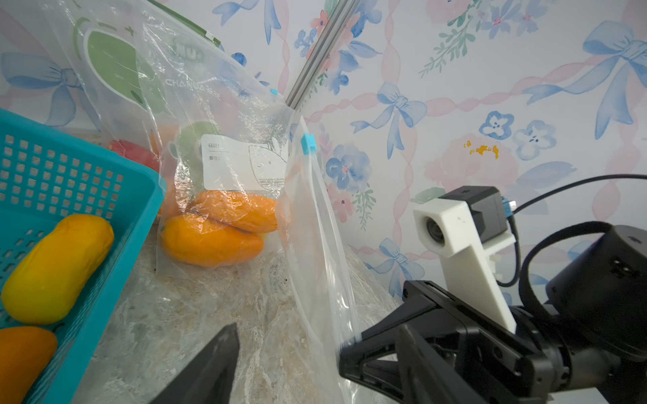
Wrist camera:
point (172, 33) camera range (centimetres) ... 26.9
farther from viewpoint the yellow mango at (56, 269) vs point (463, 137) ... point (463, 137)
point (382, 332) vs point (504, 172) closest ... point (382, 332)
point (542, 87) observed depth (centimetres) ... 46.9
